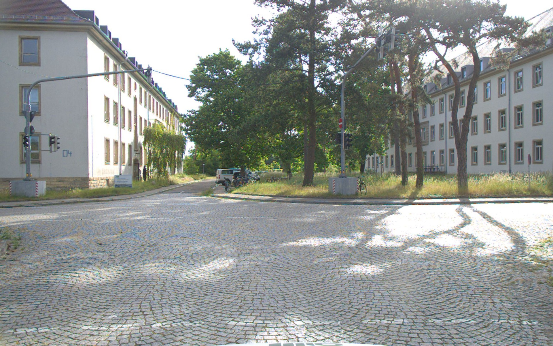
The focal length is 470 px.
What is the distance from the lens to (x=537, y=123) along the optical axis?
4476 cm

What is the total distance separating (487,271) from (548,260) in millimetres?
2059

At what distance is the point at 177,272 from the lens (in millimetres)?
7005

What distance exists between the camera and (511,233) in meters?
12.0

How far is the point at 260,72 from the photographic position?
97.8ft

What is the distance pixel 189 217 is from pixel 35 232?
4.71 metres

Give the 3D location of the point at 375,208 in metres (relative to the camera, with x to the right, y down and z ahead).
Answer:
(3.78, 1.48, 18.65)

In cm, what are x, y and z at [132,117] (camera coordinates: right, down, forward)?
(-1605, -544, 5014)

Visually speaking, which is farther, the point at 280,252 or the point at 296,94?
the point at 296,94

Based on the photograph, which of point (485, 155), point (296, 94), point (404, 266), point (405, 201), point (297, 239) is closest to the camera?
point (404, 266)

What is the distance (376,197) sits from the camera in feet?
80.9

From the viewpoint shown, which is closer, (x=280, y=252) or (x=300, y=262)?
(x=300, y=262)

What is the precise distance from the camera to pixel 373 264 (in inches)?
302

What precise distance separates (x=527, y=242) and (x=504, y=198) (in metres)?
14.7

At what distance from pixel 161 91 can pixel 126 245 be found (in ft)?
229

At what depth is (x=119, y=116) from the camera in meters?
44.6

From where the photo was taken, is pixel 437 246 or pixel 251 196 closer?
pixel 437 246

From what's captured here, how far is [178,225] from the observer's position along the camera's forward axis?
43.4 feet

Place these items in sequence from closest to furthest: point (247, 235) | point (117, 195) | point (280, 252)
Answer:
point (280, 252) → point (247, 235) → point (117, 195)

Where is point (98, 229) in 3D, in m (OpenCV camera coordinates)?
(-5.01, 1.54, 12.77)

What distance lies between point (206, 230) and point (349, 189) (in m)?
14.7

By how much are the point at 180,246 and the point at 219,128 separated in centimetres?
3417

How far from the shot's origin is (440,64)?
2334cm
